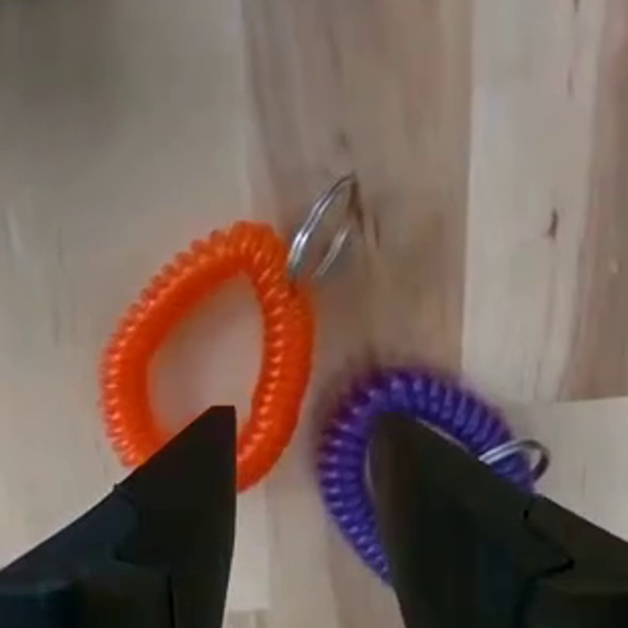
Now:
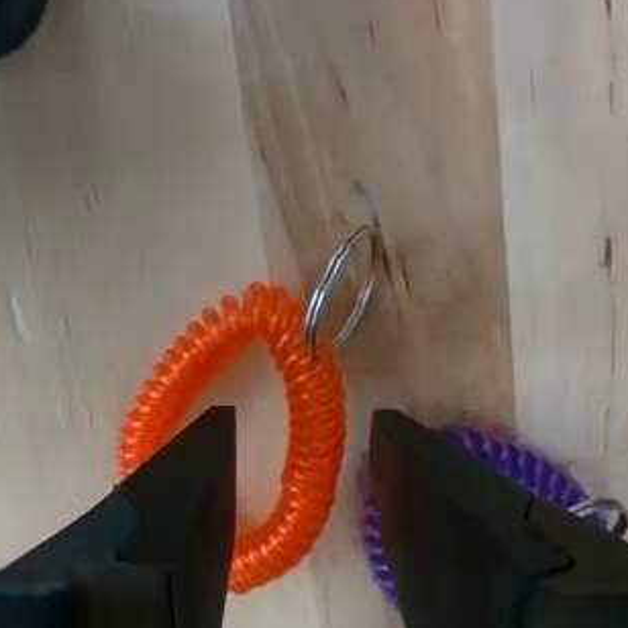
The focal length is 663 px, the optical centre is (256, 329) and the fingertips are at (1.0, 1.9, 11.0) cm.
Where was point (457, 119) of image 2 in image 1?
[436, 88]
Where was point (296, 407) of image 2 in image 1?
[270, 336]
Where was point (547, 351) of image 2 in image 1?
[493, 306]
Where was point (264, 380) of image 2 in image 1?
[243, 305]
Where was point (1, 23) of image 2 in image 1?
out of view
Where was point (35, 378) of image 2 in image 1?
[25, 296]
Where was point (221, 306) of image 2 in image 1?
[209, 239]
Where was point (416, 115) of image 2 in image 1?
[401, 81]
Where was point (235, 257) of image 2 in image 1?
[220, 191]
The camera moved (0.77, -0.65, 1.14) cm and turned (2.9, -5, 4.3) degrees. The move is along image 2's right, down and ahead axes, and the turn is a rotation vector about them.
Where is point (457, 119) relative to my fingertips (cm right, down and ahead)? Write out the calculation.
Match in image 1: (436, 88)
Lens distortion: small
Corrected for the turn = (436, 88) rotated by (-2.9, 5, -4.3) degrees = (478, 104)
Disparity in x = 478 − 457 = 21 px
Pixels from centre = 478 − 256 = 222 px
Depth = (focal length × move right − pixels from centre × move ahead) / disparity = (663 × 0.77 − 222 × 1.14) / 21 = (510.51 − 253.08) / 21 = 257.43 / 21 = 12.3 cm
Right of the camera = (x − centre x) × depth / focal length = (457 − 256) × 12.3 / 663 = 3.7 cm
Down from the camera = (y − centre y) × depth / focal length = (119 − 329) × 12.3 / 663 = -3.9 cm
Offset = (right, down, depth) − fingertips = (3.7, -3.9, 12.3) − (1.0, 1.9, 11.0) = (2.7, -5.8, 1.3) cm
Between the fingers? no
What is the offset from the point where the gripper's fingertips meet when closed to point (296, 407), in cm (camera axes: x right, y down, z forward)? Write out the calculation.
Match in image 1: (270, 336)
Lens distortion: small
Corrected for the turn = (270, 336) rotated by (-2.9, 5, -4.3) degrees = (330, 366)
Disparity in y = 366 − 407 = -41 px
Pixels from centre = 366 − 329 = 37 px
Depth = (focal length × move down − pixels from centre × move ahead) / disparity = (663 × (-0.65) − 37 × 1.14) / (-41) = (-430.95 − 42.18) / (-41) = -473.13 / (-41) = 11.5 cm
Right of the camera = (x − centre x) × depth / focal length = (296 − 256) × 11.5 / 663 = 0.7 cm
Down from the camera = (y − centre y) × depth / focal length = (407 − 329) × 11.5 / 663 = 1.4 cm
Offset = (right, down, depth) − fingertips = (0.7, 1.4, 11.5) − (1.0, 1.9, 11.0) = (-0.3, -0.5, 0.5) cm
Between the fingers? maybe
